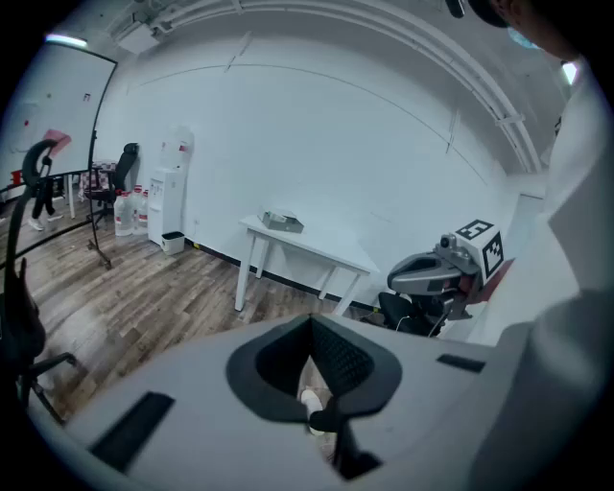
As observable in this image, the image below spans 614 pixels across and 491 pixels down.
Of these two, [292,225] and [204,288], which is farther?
[204,288]

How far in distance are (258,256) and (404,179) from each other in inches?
64.62

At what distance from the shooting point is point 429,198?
1.239 meters

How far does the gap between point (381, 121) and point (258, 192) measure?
52.08 inches

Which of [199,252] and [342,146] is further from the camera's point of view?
[199,252]

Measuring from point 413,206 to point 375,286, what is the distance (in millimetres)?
989

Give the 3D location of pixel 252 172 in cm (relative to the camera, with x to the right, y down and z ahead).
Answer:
(-50.7, -65.8, 118.8)

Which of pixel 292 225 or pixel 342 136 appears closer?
pixel 292 225

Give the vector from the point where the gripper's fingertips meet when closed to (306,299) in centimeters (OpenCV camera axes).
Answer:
(-2.8, 52.8, 133.8)

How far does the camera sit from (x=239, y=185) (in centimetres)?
122.7

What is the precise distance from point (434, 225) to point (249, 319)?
2.076 metres

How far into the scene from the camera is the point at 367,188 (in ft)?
4.042

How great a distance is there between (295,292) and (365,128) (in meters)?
1.731

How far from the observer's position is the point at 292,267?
1484mm

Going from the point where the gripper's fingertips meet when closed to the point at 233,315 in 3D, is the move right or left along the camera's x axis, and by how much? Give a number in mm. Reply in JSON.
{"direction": "left", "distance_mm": 579}

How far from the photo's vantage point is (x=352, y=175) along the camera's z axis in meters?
1.194

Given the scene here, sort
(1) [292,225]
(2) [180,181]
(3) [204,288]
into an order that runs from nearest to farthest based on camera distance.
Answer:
(1) [292,225] → (3) [204,288] → (2) [180,181]

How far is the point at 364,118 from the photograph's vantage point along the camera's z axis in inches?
39.42

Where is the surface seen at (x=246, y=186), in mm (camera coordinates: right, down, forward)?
(-581, -538, 1231)

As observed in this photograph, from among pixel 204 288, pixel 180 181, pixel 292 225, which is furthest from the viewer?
pixel 180 181

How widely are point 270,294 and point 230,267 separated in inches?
20.41

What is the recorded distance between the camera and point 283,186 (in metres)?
1.235

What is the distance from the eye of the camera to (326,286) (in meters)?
1.516

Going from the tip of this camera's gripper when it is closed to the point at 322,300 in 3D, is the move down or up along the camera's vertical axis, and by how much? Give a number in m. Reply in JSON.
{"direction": "down", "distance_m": 0.574}

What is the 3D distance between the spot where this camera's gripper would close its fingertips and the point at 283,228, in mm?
783

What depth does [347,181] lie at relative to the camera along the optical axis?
3.991 feet

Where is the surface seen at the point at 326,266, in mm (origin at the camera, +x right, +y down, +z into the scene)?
(189, 229, 1479)
